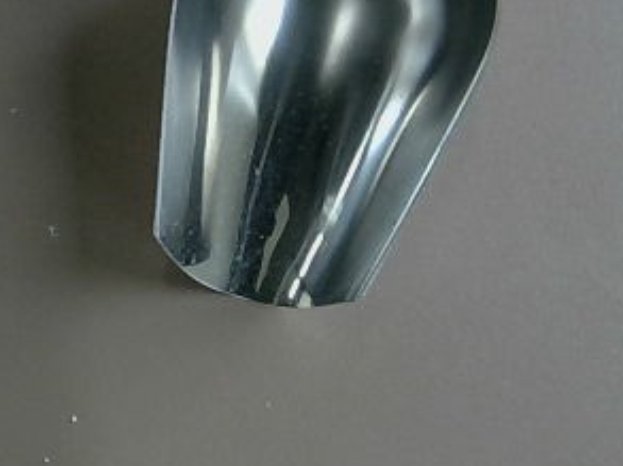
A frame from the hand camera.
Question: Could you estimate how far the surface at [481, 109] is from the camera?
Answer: around 34.5 cm

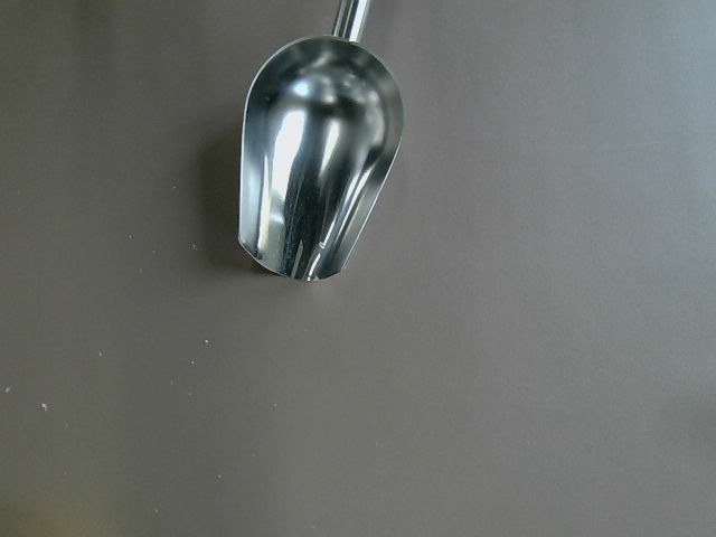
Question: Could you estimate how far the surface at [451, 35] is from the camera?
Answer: around 36.1 cm

